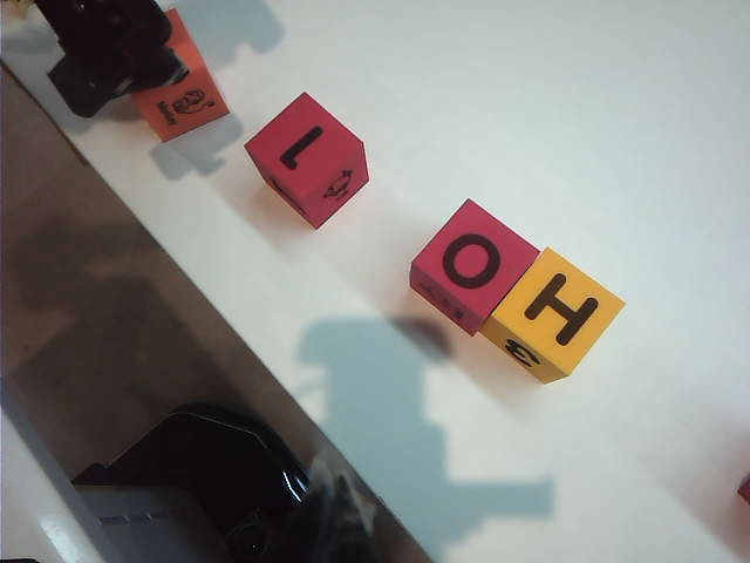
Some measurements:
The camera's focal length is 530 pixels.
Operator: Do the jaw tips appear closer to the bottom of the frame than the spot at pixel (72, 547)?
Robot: no
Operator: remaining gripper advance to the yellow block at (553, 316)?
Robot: 16.7 cm
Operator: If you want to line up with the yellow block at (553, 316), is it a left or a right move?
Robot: right
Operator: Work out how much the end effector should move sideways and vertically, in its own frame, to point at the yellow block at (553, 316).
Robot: 9.5 cm right and 8.0 cm down
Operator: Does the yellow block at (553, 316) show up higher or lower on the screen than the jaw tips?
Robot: higher
